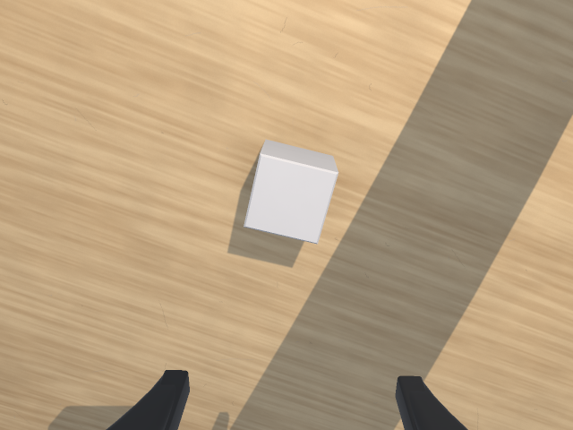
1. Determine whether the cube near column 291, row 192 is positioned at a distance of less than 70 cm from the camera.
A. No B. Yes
B.
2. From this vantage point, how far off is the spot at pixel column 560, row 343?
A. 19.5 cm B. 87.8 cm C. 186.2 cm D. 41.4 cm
D.
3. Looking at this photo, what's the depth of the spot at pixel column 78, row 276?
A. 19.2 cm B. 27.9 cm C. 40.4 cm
C.
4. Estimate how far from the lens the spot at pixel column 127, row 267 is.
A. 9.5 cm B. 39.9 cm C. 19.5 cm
B.
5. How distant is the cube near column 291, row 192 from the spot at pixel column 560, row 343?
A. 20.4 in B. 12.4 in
B.
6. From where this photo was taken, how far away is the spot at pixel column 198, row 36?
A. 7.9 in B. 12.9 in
B.
